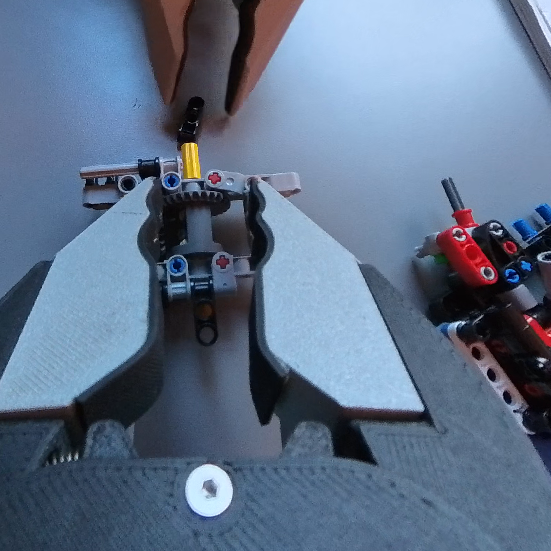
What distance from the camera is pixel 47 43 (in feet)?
0.547

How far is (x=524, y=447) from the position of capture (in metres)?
0.070

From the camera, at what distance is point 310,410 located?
73mm

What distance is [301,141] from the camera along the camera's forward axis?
0.185 metres

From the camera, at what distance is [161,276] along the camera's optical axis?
0.134m

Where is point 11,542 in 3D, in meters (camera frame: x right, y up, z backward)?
(-0.031, -0.030, -0.045)

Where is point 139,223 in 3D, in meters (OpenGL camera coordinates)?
(-0.038, 0.015, -0.102)

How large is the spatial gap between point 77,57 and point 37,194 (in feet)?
0.250

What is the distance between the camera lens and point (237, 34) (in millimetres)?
192

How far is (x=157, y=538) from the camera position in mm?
49

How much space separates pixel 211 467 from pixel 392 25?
0.790ft

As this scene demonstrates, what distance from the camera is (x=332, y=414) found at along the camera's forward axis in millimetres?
70

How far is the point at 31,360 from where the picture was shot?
0.218 feet

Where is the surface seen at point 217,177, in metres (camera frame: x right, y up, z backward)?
(-0.023, 0.038, -0.144)

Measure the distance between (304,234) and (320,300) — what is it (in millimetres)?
25
